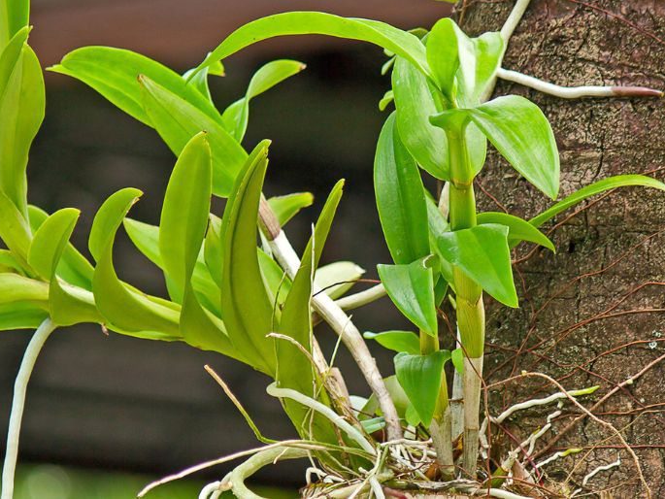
At what distance from the camera does the pointed green leaf at pixel (247, 269) appear? [centimetres]

It's about 76.7 centimetres away.

Say how far the curved leaf blade at pixel (320, 27) is from the green leaf at pixel (301, 330). [centimetres]

16.9 centimetres

Please give distance of the pointed green leaf at pixel (247, 269) from the point at (560, 91). [centimetres]

I'd say 21.3 centimetres.

How much is the distance from the point at (243, 207) to the point at (622, 81)? [centimetres]

Around 24.2 centimetres.

How far away from the viewer does the green leaf at pixel (301, 330) sit? [centimetres]

About 76.9 centimetres from the camera.

Is distance camera to the point at (560, 91) smaller than 40 centimetres? Yes or no?

no

Compute the depth of the curved leaf blade at pixel (320, 27) in camera coordinates. [centimetres]

Around 71.3 centimetres.

